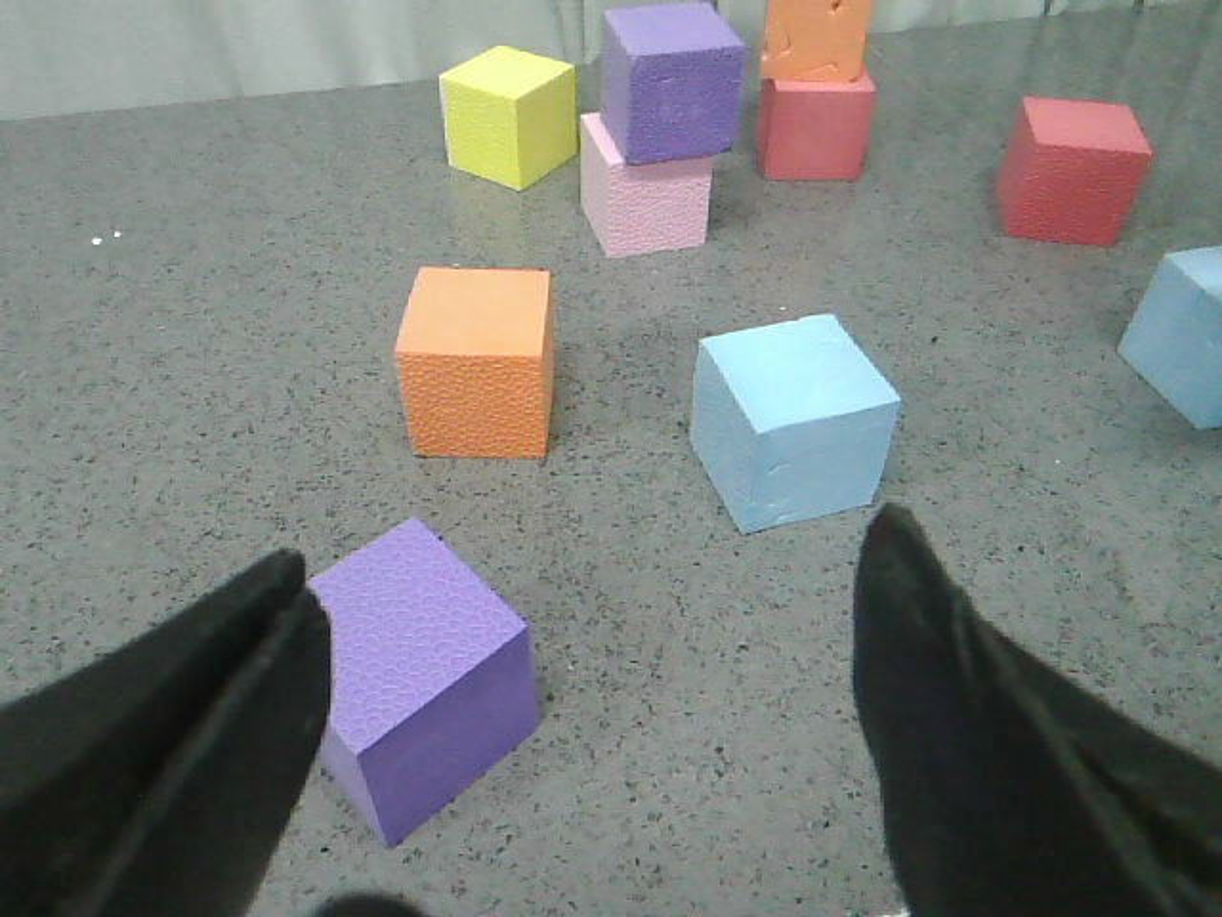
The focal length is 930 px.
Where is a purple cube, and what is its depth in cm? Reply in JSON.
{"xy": [417, 679], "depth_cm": 26.7}
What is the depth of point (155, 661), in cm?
7.9
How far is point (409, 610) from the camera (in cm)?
28.4
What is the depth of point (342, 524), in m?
0.39
